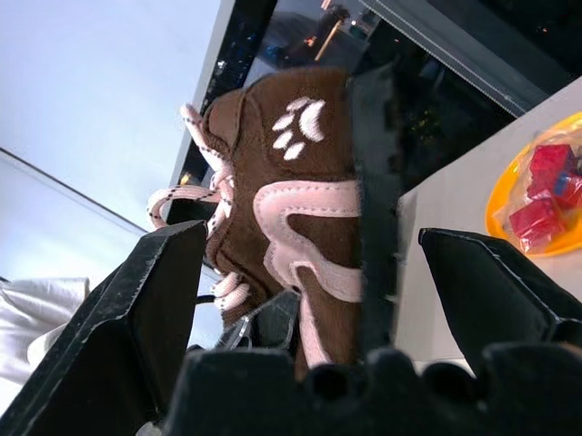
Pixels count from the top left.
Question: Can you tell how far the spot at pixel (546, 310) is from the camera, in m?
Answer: roughly 0.060 metres

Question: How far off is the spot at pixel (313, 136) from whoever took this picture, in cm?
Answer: roughly 11.8 centimetres

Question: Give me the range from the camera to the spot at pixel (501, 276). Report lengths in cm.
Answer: roughly 7.0 centimetres

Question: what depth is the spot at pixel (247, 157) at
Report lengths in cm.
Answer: roughly 13.0 centimetres

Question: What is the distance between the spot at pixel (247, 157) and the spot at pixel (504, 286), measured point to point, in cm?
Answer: roughly 9.0 centimetres

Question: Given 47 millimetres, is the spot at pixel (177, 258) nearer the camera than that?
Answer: no

